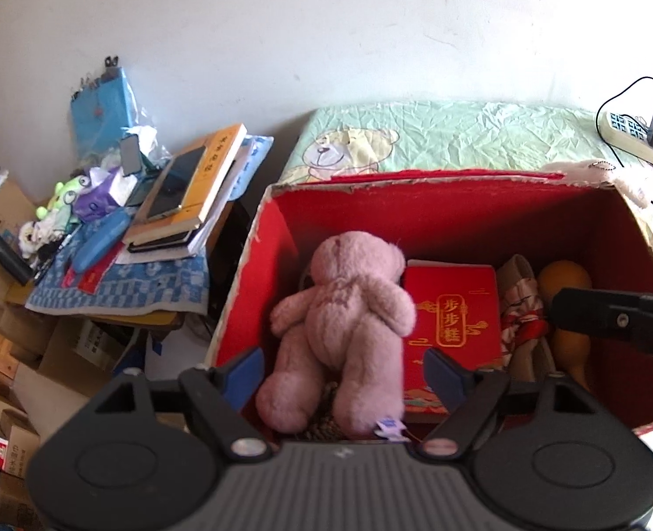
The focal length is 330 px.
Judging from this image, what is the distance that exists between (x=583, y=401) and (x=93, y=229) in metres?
0.79

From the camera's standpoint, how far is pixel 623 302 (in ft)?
0.25

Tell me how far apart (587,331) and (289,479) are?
0.371 ft

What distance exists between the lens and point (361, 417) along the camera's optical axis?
0.15 m

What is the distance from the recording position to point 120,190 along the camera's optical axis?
23.77 inches

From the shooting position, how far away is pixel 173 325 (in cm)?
38.9

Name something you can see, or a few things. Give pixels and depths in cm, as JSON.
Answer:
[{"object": "pink teddy bear", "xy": [340, 314], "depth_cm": 19.9}, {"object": "small red gift box", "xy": [454, 314], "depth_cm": 23.9}, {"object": "open red cardboard box", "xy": [425, 184], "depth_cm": 22.7}, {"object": "yellow gourd", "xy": [563, 279], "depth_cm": 22.7}]

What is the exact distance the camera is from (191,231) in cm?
43.4

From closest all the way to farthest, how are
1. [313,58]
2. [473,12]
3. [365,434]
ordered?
[365,434], [473,12], [313,58]

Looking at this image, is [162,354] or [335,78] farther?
[162,354]

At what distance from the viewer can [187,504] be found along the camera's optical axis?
0.04 meters

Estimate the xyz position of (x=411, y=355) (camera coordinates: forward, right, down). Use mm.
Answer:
(227, 62, 66)

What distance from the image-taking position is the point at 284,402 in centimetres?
17.8

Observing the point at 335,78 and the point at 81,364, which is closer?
the point at 335,78

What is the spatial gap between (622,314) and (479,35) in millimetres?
578

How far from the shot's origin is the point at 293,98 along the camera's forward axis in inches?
23.98

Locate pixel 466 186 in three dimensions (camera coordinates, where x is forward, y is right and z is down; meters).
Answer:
(0.220, 0.103, -0.059)

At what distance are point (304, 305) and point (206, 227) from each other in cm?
28.3
